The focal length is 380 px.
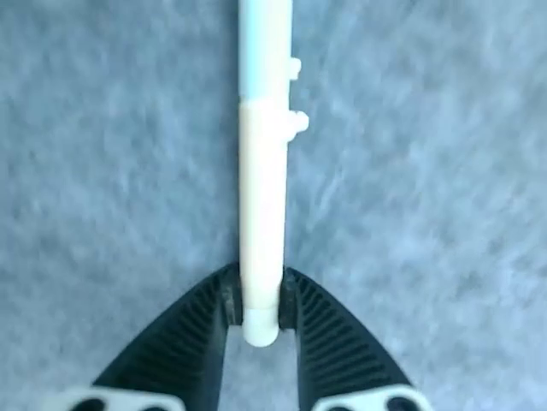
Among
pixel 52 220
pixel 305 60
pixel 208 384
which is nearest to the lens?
pixel 208 384

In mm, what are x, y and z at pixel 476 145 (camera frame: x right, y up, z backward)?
(57, 18, -114)

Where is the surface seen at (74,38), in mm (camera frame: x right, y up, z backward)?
(-59, 47, -109)

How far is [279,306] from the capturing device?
0.404 feet

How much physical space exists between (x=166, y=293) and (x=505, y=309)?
4.80 inches

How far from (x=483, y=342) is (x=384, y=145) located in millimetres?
86

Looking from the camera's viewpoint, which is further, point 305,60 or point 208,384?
point 305,60

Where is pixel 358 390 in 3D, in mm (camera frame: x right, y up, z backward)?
(16, -39, -81)

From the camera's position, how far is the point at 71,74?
11.2cm

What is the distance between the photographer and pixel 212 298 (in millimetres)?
109

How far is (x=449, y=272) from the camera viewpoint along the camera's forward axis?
0.132 m

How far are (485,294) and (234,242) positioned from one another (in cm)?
8.9

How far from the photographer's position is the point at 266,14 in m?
0.090

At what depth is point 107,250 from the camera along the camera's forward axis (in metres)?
0.135

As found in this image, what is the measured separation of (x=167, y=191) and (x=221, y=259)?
0.101 feet

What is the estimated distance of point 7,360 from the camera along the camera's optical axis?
0.158 meters

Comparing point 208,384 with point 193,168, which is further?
point 193,168

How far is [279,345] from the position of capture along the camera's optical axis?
0.485 feet

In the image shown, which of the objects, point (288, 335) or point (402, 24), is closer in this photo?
point (402, 24)

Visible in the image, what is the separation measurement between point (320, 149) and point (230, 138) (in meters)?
0.028

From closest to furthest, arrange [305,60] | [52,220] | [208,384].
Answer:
[208,384] → [305,60] → [52,220]

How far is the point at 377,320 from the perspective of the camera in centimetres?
14.0

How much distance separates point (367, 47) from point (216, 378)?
95 millimetres
